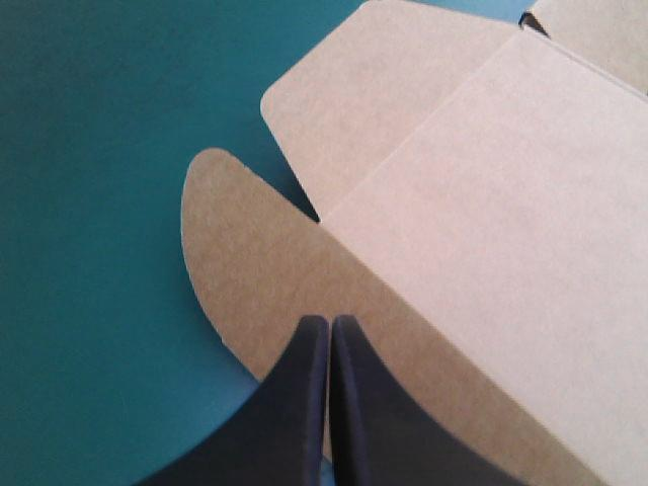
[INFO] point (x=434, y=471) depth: 62 millimetres
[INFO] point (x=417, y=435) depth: 72 millimetres
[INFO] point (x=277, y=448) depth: 67 millimetres
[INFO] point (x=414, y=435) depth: 72 millimetres
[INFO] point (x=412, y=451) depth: 67 millimetres
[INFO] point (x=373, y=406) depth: 80 millimetres
